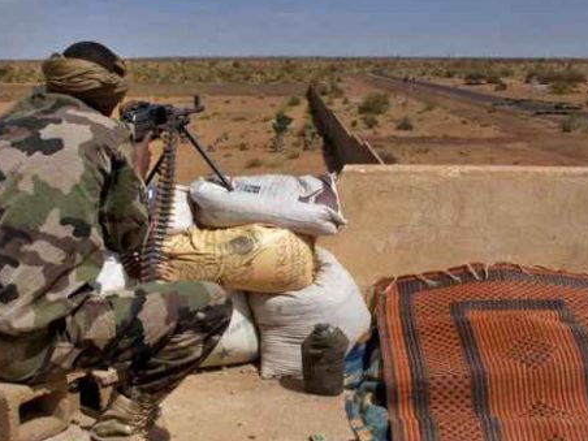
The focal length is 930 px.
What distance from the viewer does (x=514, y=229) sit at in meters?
5.08

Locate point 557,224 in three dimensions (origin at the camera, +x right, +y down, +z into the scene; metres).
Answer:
(1.44, 0.02, 5.07)

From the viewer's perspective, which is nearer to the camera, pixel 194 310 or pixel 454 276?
pixel 194 310

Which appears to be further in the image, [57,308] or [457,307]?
[457,307]

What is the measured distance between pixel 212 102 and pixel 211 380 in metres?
35.5

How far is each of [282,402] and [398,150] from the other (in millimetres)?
17304

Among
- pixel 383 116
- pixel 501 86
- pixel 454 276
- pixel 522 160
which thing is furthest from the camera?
pixel 501 86

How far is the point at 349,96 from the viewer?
43.3 metres

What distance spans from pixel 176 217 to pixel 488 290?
162 centimetres

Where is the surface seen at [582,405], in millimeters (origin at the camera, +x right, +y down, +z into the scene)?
(1258, 806, 4042)

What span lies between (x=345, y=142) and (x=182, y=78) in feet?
154

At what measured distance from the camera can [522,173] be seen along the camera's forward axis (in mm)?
5038

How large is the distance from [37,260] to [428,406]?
2.04 metres

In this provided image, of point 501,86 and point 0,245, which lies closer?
point 0,245

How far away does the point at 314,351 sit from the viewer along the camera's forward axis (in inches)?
171

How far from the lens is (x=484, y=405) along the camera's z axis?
4.07 meters

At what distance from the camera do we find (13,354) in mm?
2842

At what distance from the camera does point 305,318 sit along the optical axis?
4.61 m

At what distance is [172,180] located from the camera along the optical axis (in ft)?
13.4

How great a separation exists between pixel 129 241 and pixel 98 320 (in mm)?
381

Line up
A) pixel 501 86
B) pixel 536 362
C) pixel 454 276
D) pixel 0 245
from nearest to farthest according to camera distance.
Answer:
pixel 0 245
pixel 536 362
pixel 454 276
pixel 501 86

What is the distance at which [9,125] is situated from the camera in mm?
2892

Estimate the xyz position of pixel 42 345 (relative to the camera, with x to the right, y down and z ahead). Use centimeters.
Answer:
(-78, 39, 288)
